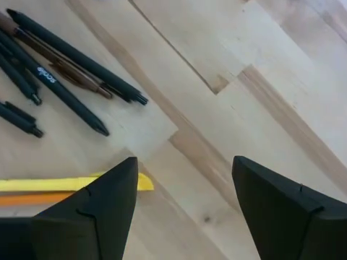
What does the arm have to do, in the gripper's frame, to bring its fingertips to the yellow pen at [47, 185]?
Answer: left 0.111 metres, down 0.055 metres, forward 0.069 metres
